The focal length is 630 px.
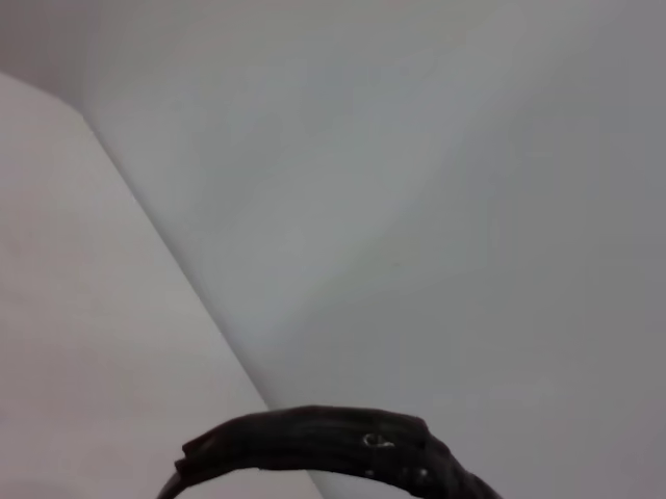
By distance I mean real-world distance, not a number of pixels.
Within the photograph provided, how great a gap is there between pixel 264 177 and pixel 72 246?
0.588 feet

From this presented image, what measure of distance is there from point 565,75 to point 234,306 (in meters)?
0.340

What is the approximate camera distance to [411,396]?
480mm

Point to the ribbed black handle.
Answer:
(313,441)

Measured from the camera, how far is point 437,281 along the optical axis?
485 mm

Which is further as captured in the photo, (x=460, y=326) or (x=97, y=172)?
(x=97, y=172)

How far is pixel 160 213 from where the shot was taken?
0.662 metres

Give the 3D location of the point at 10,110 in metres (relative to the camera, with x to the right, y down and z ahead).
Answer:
(-0.334, -0.142, 0.645)

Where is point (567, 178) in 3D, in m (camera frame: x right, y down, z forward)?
(0.160, -0.051, 0.446)

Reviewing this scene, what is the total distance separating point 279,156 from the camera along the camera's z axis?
23.25 inches

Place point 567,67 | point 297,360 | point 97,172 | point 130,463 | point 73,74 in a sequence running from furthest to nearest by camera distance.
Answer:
point 73,74 > point 97,172 > point 297,360 > point 567,67 > point 130,463

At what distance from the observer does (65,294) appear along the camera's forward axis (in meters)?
0.459

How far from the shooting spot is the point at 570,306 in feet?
1.414

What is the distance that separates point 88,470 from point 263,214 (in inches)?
11.53

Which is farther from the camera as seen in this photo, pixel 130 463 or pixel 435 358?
pixel 435 358

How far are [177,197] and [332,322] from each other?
0.775 ft

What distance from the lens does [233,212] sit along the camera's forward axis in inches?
23.97

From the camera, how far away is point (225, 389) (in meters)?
0.504
